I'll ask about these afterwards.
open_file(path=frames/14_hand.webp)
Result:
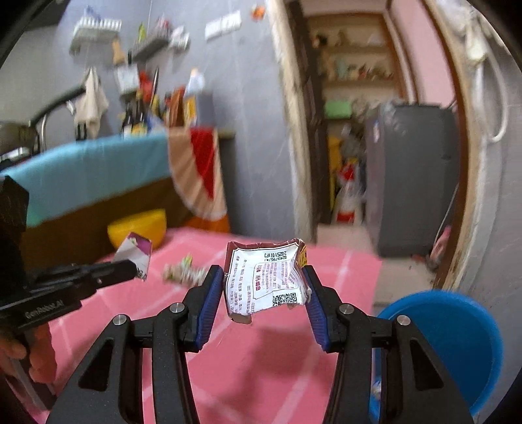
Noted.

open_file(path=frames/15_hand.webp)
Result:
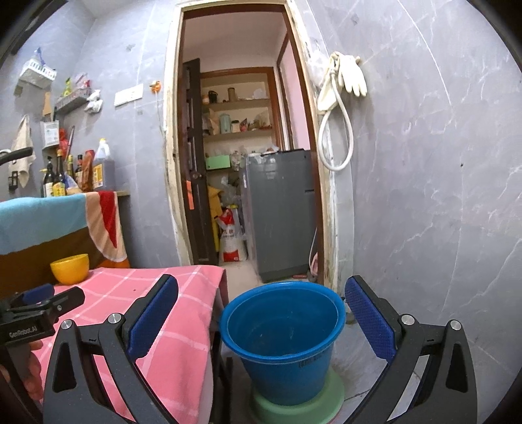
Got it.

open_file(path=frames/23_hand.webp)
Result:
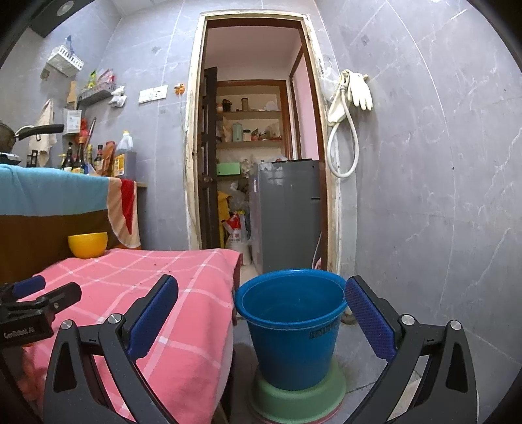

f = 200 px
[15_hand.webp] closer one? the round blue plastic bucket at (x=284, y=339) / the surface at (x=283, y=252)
The round blue plastic bucket at (x=284, y=339)
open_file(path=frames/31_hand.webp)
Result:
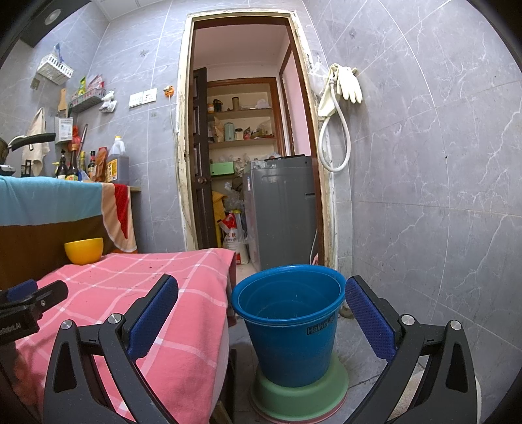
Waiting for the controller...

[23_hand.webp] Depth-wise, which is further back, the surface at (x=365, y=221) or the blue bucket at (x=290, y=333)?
The surface at (x=365, y=221)
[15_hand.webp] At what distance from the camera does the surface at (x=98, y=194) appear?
55.7 centimetres
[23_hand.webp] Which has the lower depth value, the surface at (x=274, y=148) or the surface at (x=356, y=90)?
The surface at (x=356, y=90)
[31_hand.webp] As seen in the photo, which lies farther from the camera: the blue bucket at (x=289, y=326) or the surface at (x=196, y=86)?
The surface at (x=196, y=86)
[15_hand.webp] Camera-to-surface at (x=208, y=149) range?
206.6 centimetres
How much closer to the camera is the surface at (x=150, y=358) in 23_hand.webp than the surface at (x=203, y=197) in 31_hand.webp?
156.0 centimetres
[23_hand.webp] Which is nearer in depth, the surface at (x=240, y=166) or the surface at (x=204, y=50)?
The surface at (x=204, y=50)
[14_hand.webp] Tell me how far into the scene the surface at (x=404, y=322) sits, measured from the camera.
6.0 centimetres
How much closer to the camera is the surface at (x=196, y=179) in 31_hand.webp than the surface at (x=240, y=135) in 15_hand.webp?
41.6 centimetres
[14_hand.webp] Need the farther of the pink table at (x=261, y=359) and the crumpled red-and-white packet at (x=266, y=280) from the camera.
The pink table
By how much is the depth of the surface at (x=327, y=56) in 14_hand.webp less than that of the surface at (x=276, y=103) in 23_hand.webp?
81.5 centimetres
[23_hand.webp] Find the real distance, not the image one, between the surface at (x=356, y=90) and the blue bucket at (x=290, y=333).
91.2 centimetres
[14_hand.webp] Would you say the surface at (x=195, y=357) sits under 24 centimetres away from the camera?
Yep
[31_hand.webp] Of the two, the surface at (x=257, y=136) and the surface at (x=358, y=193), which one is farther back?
The surface at (x=257, y=136)
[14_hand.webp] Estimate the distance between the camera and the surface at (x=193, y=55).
64.1 centimetres
